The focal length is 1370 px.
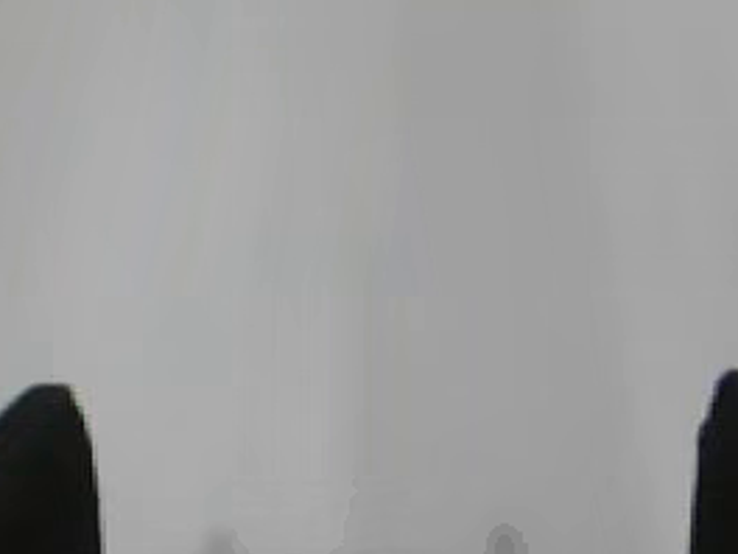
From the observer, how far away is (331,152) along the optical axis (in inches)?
12.95

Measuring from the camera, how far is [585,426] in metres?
0.288

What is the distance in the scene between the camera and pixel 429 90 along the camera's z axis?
0.339 metres

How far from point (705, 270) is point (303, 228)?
0.092 metres

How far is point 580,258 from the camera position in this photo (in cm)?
31.0

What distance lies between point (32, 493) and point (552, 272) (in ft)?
0.703

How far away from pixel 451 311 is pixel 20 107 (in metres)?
0.120

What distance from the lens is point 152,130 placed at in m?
0.334

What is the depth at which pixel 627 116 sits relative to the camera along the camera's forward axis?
33.3 cm

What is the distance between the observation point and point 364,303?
1.002 ft

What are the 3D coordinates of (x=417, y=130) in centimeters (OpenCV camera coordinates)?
(1.2, -3.6, 33.2)

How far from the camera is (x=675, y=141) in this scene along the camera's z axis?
32.8cm

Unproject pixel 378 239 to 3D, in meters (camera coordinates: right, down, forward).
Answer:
(0.002, -0.009, 0.315)

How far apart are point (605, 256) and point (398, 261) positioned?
0.047 metres

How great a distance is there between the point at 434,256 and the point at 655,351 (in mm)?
54

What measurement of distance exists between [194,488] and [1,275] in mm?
70

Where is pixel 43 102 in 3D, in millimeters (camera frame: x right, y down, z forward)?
(-80, -43, 340)

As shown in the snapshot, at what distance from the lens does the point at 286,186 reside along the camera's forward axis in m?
0.323
